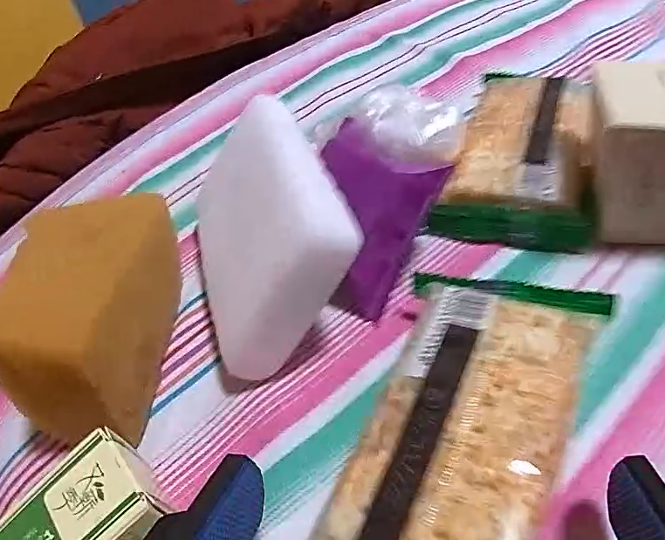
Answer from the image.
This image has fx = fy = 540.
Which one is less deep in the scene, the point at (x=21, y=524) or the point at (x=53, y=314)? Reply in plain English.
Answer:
The point at (x=21, y=524) is closest.
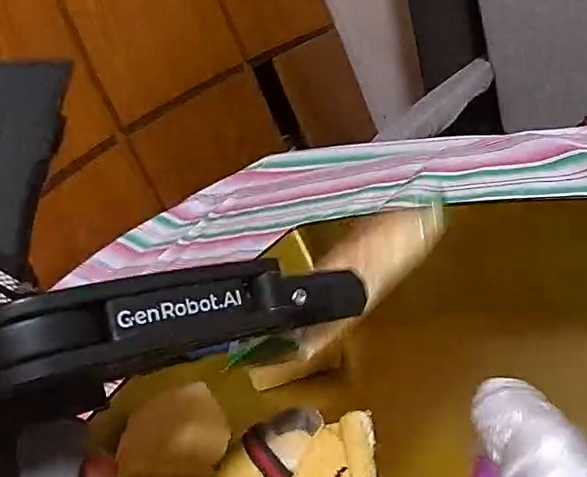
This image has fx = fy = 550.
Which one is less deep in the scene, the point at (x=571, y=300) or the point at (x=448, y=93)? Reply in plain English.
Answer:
The point at (x=571, y=300) is closest.
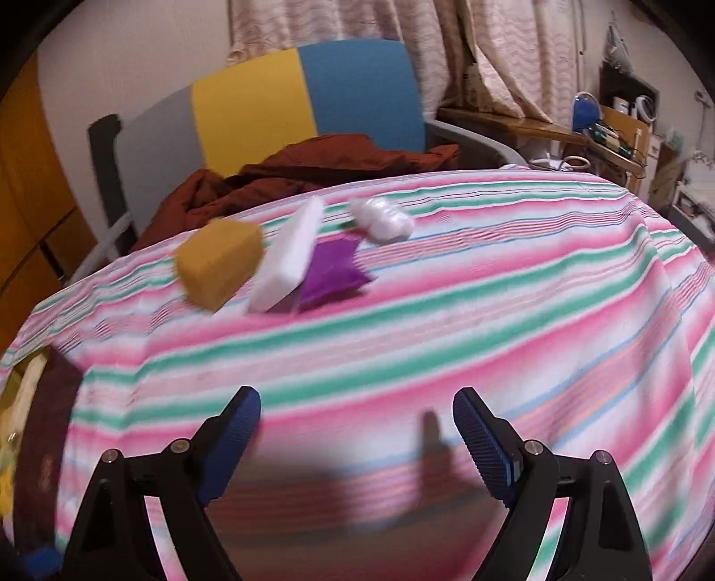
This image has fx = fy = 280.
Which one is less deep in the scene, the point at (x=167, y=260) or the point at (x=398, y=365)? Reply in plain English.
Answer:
The point at (x=398, y=365) is closest.
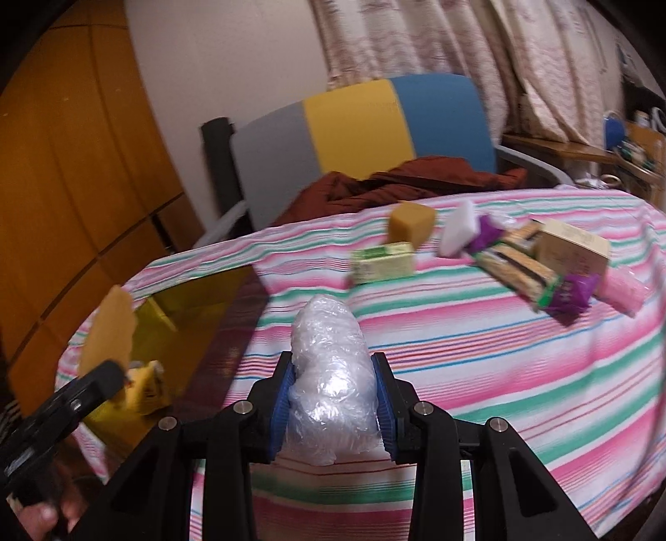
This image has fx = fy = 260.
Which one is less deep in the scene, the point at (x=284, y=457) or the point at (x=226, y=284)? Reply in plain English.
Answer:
The point at (x=284, y=457) is closest.
